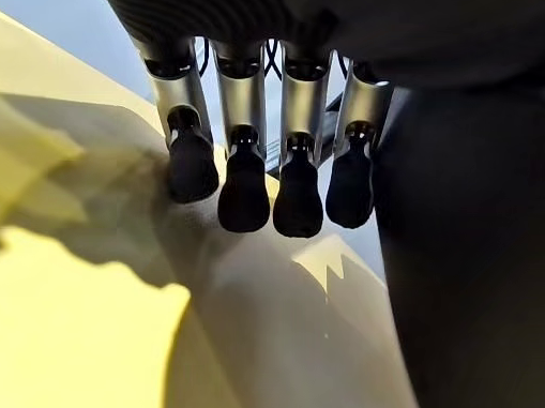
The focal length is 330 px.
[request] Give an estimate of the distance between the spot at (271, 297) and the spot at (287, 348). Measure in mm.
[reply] That's roughly 20 millimetres.
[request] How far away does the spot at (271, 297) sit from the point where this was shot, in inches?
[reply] 4.7 inches.
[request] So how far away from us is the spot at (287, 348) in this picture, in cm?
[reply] Estimated at 10.4 centimetres.
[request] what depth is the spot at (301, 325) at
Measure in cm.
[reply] It's 12.2 centimetres away.
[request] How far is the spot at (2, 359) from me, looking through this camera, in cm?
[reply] 4.5 centimetres, roughly.
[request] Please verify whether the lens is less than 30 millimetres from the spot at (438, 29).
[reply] no
